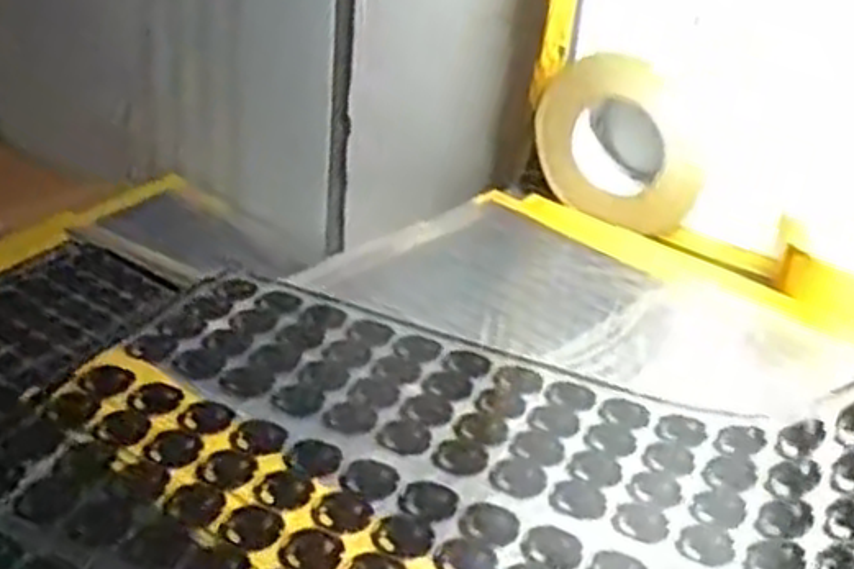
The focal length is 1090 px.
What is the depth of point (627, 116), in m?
0.816
